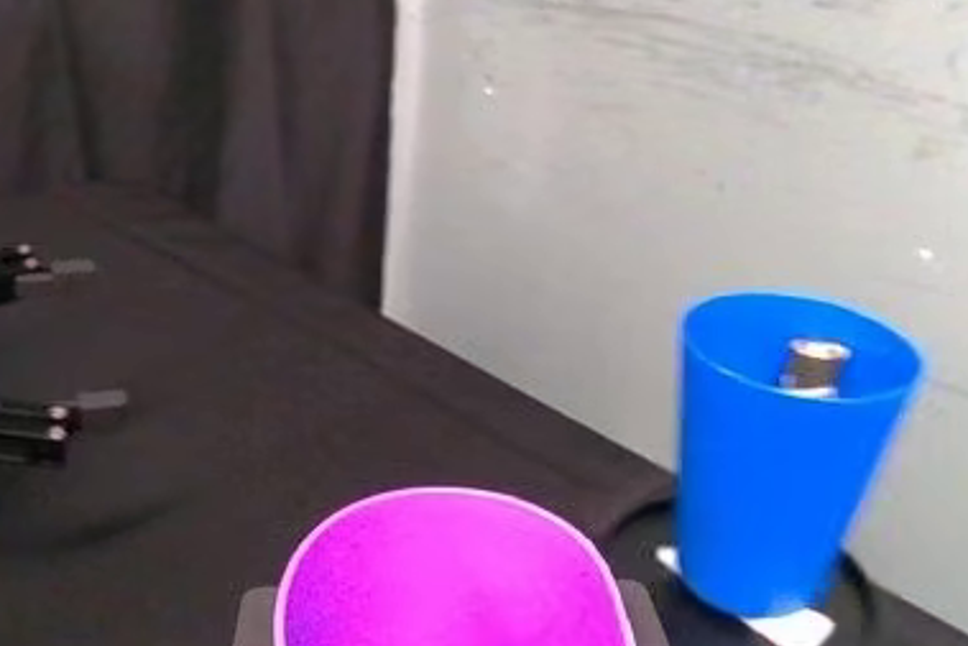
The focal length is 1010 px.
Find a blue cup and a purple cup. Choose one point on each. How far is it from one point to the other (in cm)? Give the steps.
Blue cup: pixel (775, 463), depth ≈ 26.3 cm
Purple cup: pixel (453, 634), depth ≈ 16.7 cm
Gap across the image ≈ 9.3 cm
Depth gap = 26.3 - 16.7 = 9.6 cm
Straight-line distance = √(gap across the image² + depth gap²) = √(9.3² + 9.6²) = 13.4 cm
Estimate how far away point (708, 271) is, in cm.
81.9
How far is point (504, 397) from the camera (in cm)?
59.1
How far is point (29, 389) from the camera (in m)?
0.590
